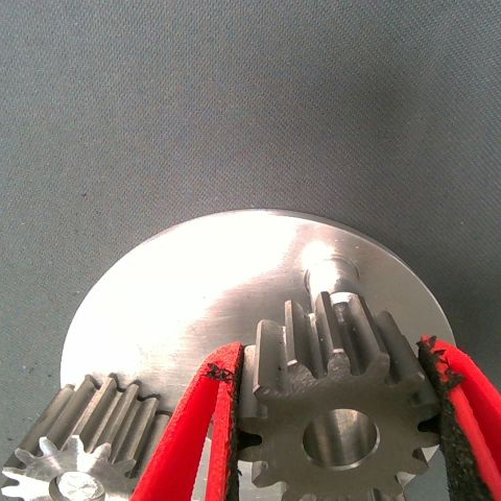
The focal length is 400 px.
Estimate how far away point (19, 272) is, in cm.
12.8
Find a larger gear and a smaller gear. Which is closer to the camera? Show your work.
Larger gear: pixel (338, 397), depth: about 7.6 cm
Smaller gear: pixel (69, 474), depth: about 11.5 cm
Depths: 7.6 < 11.5
Closer: larger gear
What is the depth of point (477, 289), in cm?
13.7
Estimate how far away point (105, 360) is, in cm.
13.4
